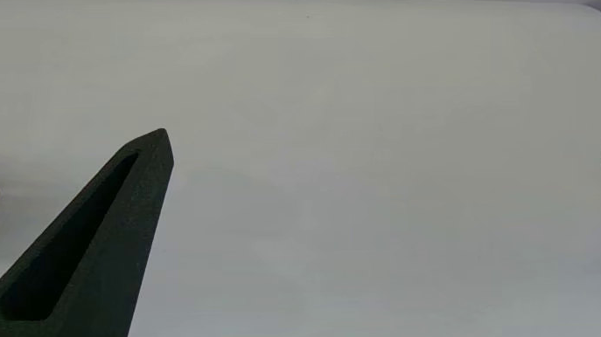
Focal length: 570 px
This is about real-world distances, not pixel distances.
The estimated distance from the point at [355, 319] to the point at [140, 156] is 257 mm.
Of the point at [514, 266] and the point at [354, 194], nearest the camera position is the point at [514, 266].
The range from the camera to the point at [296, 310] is 348 mm.
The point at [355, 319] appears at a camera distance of 342 mm.
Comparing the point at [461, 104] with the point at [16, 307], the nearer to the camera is the point at [16, 307].
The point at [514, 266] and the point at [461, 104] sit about 187 mm from each other.
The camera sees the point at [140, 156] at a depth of 112 mm.
